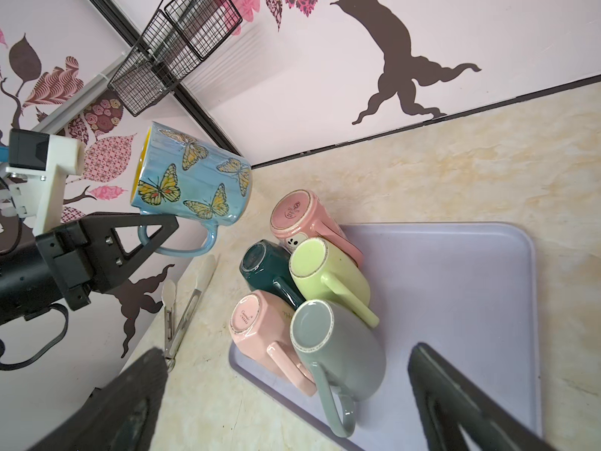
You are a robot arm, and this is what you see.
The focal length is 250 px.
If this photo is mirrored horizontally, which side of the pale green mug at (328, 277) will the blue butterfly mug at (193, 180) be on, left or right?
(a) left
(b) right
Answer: (b) right
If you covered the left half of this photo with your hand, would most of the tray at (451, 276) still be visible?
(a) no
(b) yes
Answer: (b) yes
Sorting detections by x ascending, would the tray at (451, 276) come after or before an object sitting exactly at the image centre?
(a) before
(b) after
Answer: (b) after
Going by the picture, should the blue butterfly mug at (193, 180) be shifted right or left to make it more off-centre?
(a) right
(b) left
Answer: (b) left
